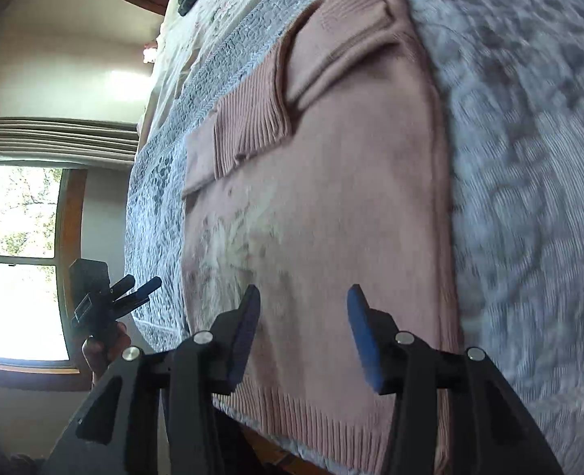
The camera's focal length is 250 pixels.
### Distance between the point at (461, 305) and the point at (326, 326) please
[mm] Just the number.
113

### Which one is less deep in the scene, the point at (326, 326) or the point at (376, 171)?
point at (376, 171)

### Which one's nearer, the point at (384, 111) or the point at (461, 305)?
point at (461, 305)

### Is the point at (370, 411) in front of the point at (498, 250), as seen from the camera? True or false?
False

